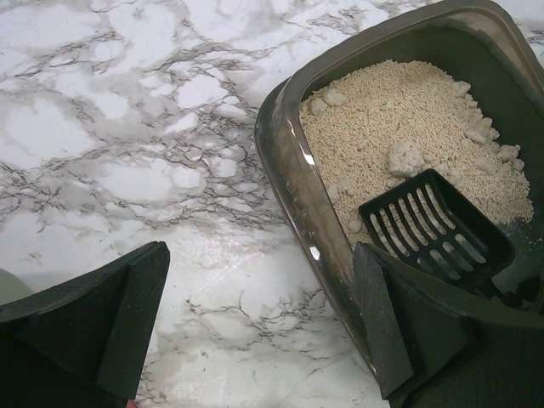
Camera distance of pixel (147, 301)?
0.124 m
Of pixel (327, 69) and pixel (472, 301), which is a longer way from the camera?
pixel (327, 69)
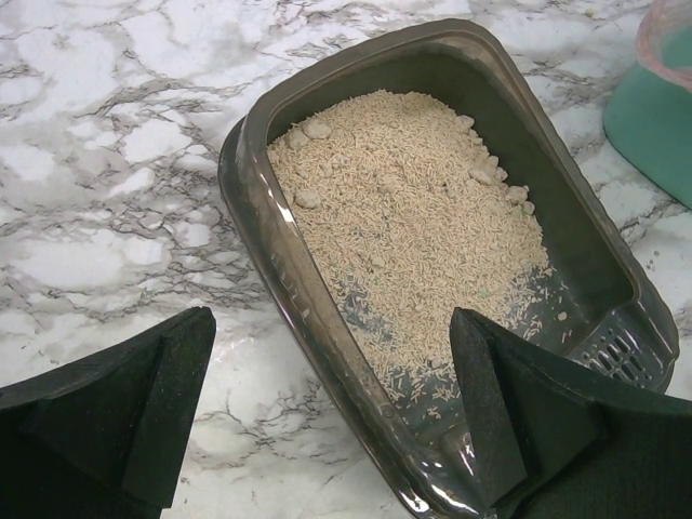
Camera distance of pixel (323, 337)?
0.274 m
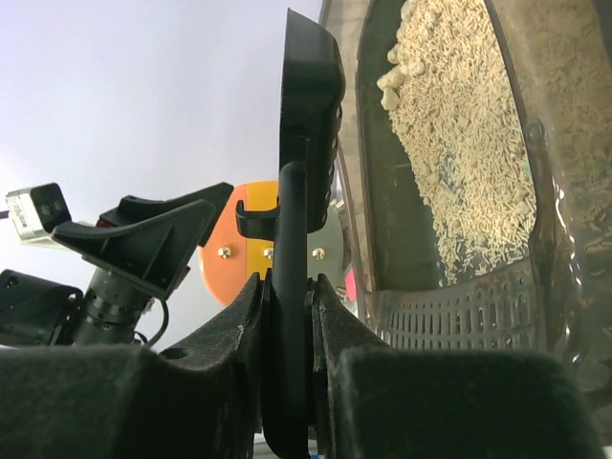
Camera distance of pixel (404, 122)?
0.371 m
